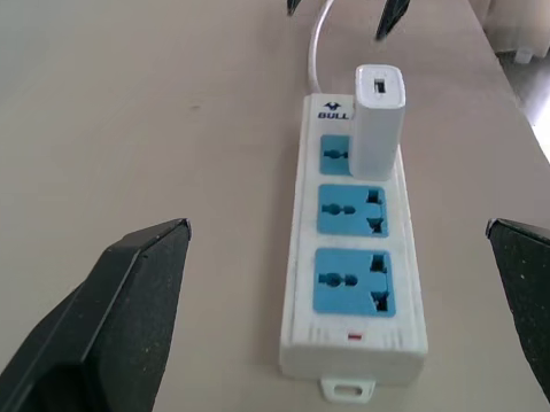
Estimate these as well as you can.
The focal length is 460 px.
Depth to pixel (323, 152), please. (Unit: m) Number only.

0.240

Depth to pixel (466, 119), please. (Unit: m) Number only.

0.307

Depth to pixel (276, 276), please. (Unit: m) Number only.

0.225

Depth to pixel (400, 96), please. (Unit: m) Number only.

0.200

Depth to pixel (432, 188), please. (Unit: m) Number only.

0.263

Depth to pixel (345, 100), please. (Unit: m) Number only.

0.274

